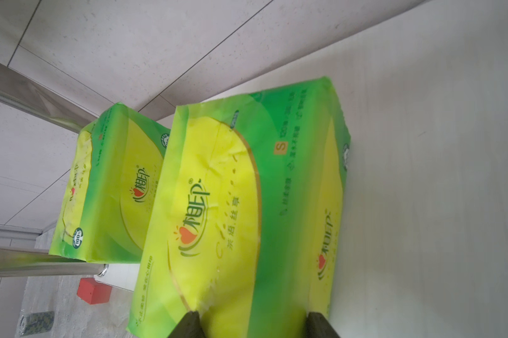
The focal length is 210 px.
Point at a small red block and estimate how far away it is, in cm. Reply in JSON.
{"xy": [94, 292], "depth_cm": 35.7}
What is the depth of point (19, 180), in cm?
44.6
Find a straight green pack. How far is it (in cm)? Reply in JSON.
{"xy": [121, 143], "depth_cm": 19.5}
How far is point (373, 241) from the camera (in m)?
0.12
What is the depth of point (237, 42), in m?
0.24
